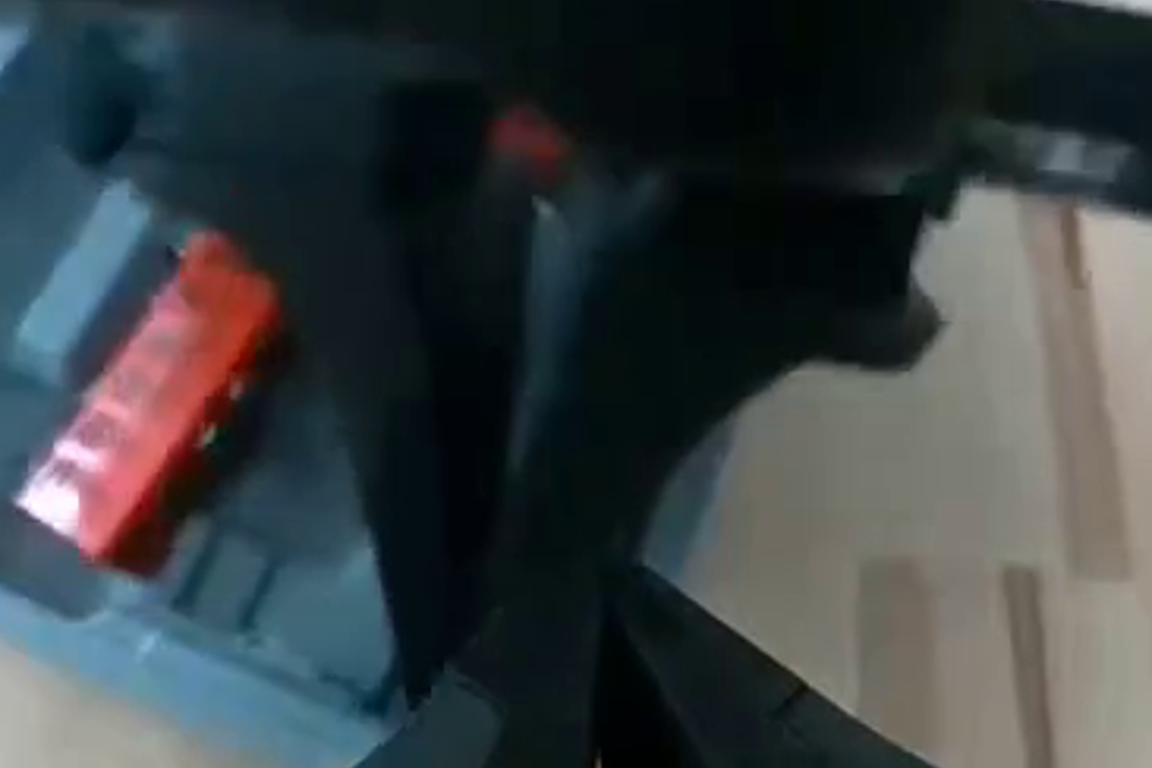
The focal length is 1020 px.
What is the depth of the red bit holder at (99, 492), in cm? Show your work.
True span ≈ 1.8 cm
Edges: (107, 365), (212, 435)
Span in the image = √((212 − 107)² + (435 − 365)²) = 126 px
Distance = focal length × true span ÷ span in the image = 1020 × 1.8 ÷ 126 = 14.6 cm
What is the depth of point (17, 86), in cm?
16.4
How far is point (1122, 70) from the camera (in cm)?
8.8
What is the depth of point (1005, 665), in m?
0.14
